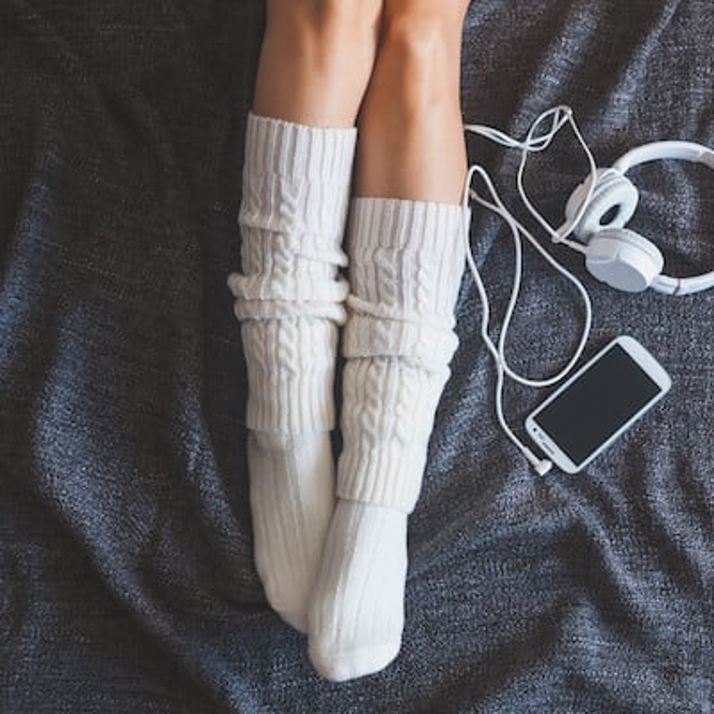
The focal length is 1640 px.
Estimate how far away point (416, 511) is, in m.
1.570
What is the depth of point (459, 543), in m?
1.534
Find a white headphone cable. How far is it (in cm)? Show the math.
Pixel: (516, 282)
Opposite edges: (538, 472), (541, 115)
Size in the image = √((541 − 538)² + (472 − 115)²) = 357 px
Real size ≈ 36.0 cm
Depth = focal length × real size / size in the image = 1640 × 36.0 / 357 = 165.4 cm
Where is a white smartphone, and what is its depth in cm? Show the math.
Pixel: (597, 404)
Opposite edges: (543, 450), (654, 357)
Size in the image = √((654 − 543)² + (450 − 357)²) = 145 px
Real size ≈ 14.1 cm
Depth = focal length × real size / size in the image = 1640 × 14.1 / 145 = 159.5 cm
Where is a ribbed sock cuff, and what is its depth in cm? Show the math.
Pixel: (398, 341)
Opposite edges: (377, 502), (413, 202)
Size in the image = √((413 − 377)² + (502 − 202)²) = 302 px
Real size ≈ 28.2 cm
Depth = focal length × real size / size in the image = 1640 × 28.2 / 302 = 153.1 cm
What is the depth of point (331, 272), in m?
1.542
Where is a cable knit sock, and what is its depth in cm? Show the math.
Pixel: (291, 343)
Opposite edges: (288, 622), (295, 125)
Size in the image = √((295 − 288)² + (622 − 125)²) = 497 px
Real size ≈ 46.2 cm
Depth = focal length × real size / size in the image = 1640 × 46.2 / 497 = 152.5 cm
